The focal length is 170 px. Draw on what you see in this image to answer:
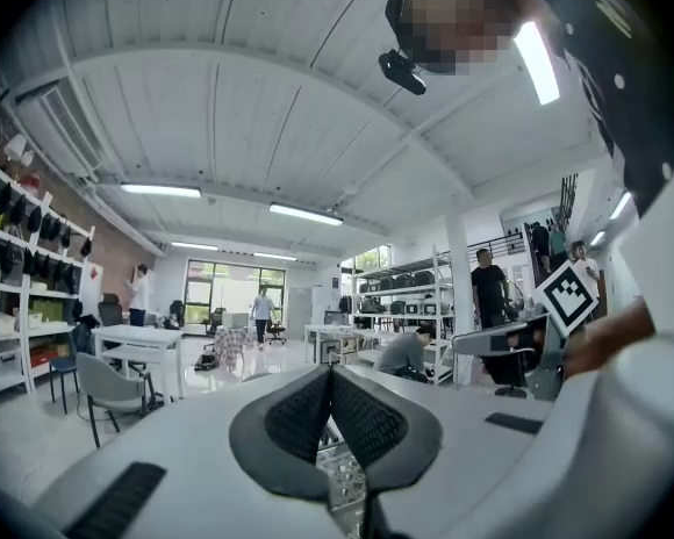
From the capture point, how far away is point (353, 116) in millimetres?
1426

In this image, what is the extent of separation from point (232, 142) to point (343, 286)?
528.6 cm

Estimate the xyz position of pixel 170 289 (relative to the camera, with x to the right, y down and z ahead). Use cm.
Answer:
(-509.3, 57.5, 403.8)

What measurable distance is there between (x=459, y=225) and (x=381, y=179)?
145.5cm

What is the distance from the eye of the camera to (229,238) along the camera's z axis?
382.5cm

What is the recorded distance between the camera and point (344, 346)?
2.846m

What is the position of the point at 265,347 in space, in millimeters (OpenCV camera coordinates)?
(-1896, 2093, 4174)

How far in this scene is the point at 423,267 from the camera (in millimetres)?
2814

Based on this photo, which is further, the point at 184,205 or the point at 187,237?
the point at 187,237

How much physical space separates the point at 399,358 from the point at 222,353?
8.910 feet

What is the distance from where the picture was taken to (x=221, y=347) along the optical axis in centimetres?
240.9

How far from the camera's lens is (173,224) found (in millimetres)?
3173

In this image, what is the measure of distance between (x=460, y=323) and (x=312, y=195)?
119.81 inches

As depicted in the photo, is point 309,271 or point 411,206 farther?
point 309,271

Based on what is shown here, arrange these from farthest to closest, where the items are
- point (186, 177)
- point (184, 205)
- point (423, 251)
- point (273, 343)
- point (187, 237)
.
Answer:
point (423, 251) > point (273, 343) > point (187, 237) > point (184, 205) > point (186, 177)

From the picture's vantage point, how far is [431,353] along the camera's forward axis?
297.1 centimetres

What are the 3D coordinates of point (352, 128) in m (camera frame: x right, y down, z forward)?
(0.179, -1.486, 1.565)

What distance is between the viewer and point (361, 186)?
2.531 m

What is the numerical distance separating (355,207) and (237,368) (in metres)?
3.604

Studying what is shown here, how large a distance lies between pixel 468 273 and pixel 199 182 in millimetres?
4303

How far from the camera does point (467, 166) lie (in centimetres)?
187.6

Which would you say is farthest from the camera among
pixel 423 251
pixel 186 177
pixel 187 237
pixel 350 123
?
pixel 423 251

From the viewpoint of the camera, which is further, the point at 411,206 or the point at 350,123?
the point at 411,206
